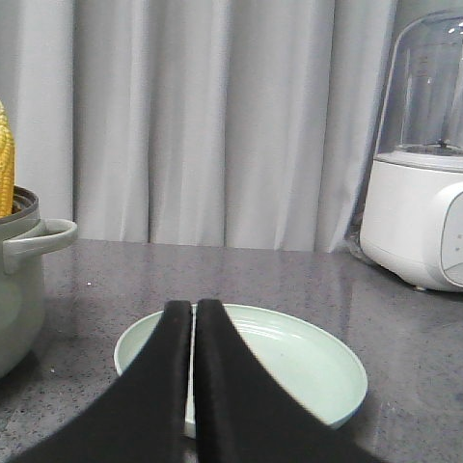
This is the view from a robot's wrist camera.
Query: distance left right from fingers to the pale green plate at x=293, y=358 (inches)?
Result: Right 3.5 in.
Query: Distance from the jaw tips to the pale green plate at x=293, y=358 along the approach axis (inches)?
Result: 9.7 in.
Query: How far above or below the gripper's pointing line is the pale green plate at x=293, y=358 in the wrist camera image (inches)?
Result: Down 7.8 in.
